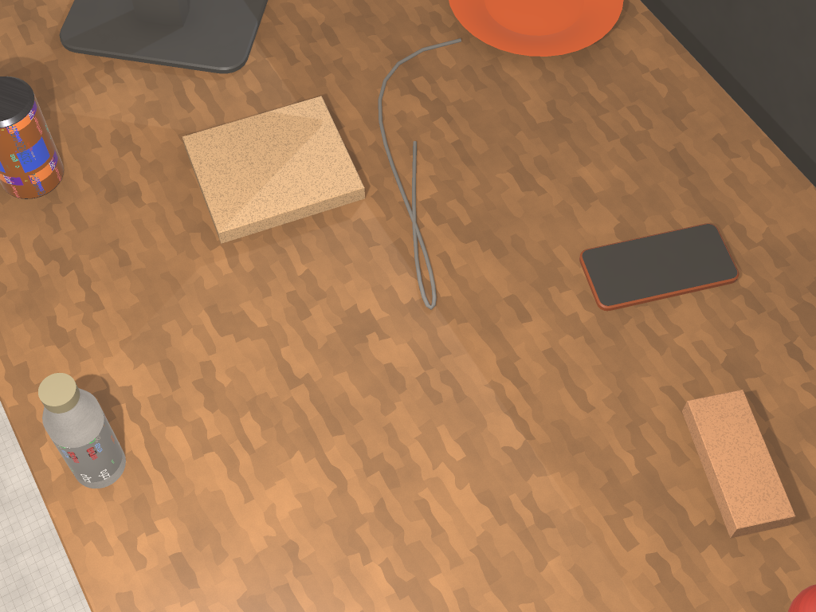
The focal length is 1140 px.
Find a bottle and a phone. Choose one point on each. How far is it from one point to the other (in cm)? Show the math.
Bottle: at (80, 432), depth ≈ 93.8 cm
Phone: at (658, 266), depth ≈ 114.7 cm
Offset across the image ≈ 54.0 cm
Depth offset = 114.7 − 93.8 = 20.9 cm
Distance = √(offset across the image² + depth offset²) = √(54.0² + 20.9²) = 57.9 cm
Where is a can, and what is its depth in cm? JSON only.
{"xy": [25, 143], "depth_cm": 112.4}
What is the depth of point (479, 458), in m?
1.047
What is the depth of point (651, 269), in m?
1.145
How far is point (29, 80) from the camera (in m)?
1.279
